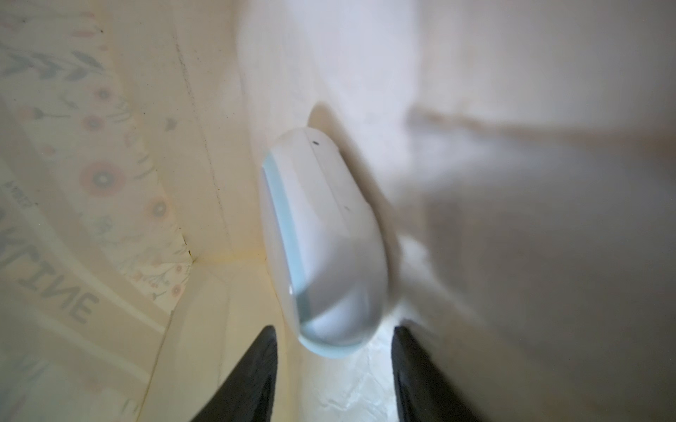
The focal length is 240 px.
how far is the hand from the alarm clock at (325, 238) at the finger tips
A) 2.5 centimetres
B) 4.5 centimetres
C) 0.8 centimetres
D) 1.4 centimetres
B) 4.5 centimetres
